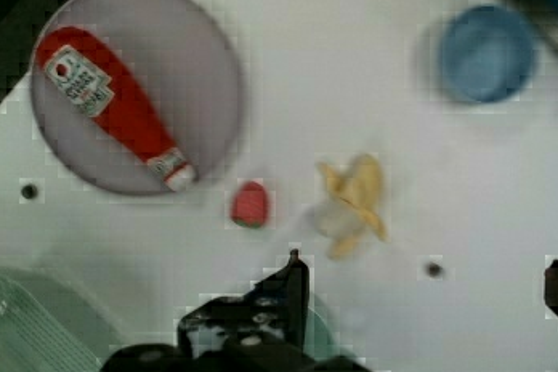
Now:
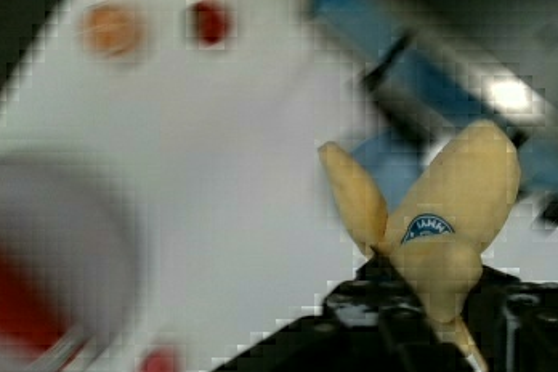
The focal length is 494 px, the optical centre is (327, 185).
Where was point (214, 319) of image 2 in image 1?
out of view
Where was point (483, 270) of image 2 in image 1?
on the gripper
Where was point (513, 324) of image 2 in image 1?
on the gripper
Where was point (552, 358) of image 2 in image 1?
on the gripper
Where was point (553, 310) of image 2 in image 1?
on the gripper
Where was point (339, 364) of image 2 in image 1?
on the gripper
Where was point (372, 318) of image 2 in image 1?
on the gripper
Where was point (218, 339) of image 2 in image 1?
out of view
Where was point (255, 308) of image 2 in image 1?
out of view
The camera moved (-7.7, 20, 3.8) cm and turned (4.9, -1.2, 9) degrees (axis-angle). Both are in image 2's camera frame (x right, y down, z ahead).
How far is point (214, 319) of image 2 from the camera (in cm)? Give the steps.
Match in image 1: out of view, so can't triangulate
Estimated depth ~ 52.4 cm
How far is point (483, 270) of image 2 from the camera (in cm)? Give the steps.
Match in image 1: it moves with the camera, so can't triangulate
Estimated depth ~ 15.2 cm
